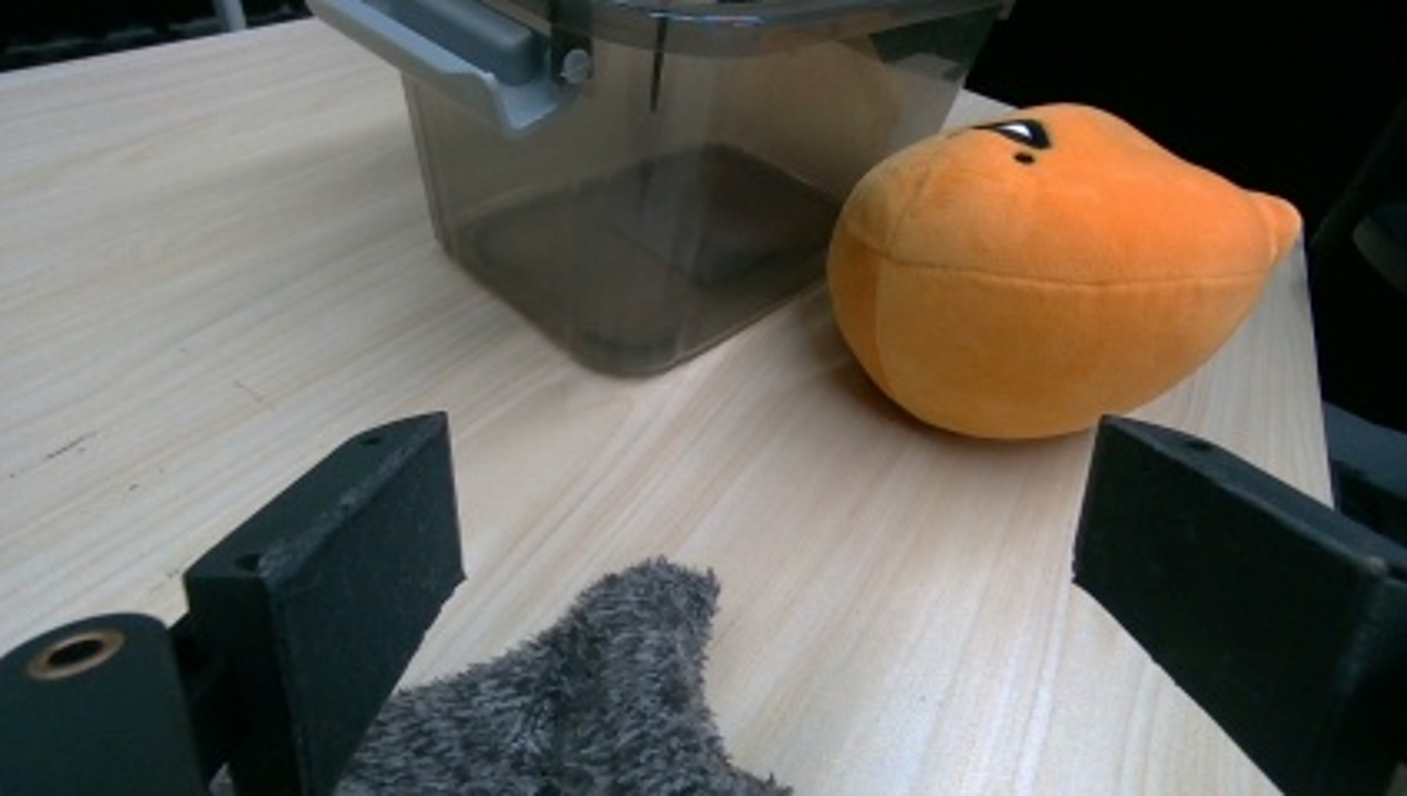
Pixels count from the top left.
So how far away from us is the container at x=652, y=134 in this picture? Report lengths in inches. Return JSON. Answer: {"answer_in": 7}
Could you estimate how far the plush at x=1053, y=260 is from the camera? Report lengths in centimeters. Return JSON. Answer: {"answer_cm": 20}
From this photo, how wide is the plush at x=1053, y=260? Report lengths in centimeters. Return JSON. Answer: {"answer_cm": 12}
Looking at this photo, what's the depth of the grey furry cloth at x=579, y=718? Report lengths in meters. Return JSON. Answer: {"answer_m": 0.15}
